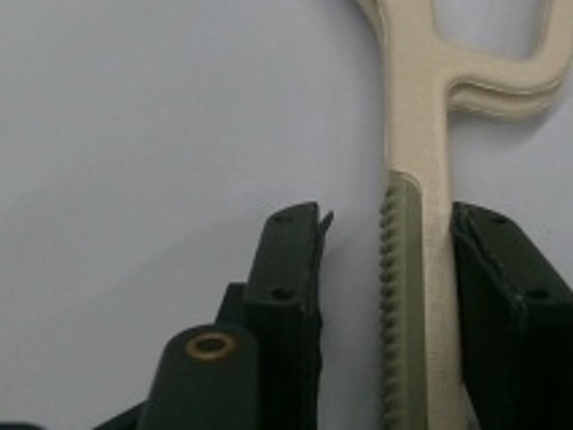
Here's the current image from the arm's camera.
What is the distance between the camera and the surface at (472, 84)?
Roughly 0.116 m.
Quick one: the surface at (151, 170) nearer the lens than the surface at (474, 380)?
No.
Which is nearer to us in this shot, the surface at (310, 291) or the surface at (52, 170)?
The surface at (310, 291).
